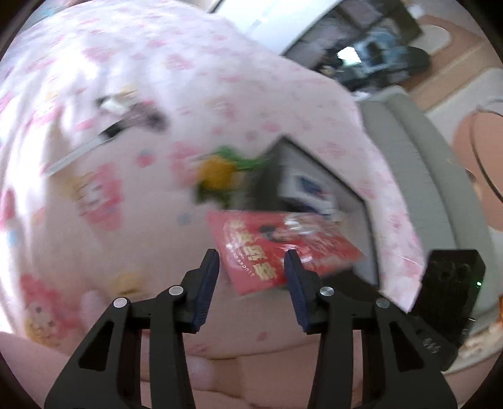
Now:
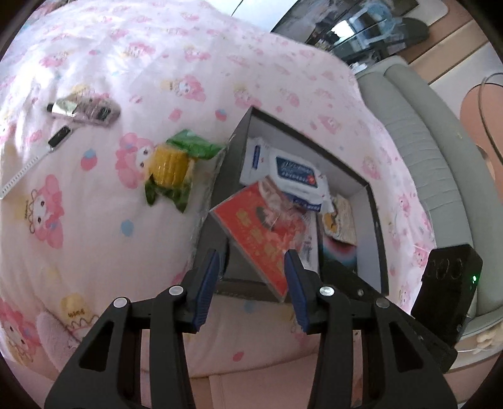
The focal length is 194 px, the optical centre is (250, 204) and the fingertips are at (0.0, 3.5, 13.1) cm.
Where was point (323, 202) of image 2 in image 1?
[331, 212]
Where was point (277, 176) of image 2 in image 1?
[297, 190]
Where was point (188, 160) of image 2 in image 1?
[234, 170]
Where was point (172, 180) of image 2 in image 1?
[221, 185]
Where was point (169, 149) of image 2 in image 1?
[221, 161]
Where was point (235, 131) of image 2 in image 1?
[268, 152]
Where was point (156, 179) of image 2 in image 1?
[208, 183]
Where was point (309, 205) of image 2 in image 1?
[320, 214]
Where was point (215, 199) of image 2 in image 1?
[257, 202]
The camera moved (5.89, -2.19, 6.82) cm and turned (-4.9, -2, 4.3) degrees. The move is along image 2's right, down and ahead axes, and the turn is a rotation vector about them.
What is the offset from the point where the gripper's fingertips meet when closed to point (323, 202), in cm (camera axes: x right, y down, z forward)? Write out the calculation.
Same point in image 1: (331, 212)
Lens distortion: too large to triangulate
Estimated depth ≈ 28.9 cm
Right of the camera ≈ 11.6 cm
Down from the camera ≈ -0.4 cm
From the fingertips = (right, down, depth) − fingertips = (11.6, -0.4, 28.9) − (0.0, 3.5, 13.1) = (11.6, -3.9, 15.8) cm
Between the fingers? no
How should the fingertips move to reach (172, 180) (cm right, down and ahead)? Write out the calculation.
Same point in image 1: (221, 185)
Lens distortion: too large to triangulate
Estimated depth ≈ 22.2 cm
Right of the camera ≈ -9.5 cm
Down from the camera ≈ -3.0 cm
From the fingertips = (right, down, depth) − fingertips = (-9.5, -3.0, 22.2) − (0.0, 3.5, 13.1) = (-9.5, -6.5, 9.1) cm
Between the fingers? no
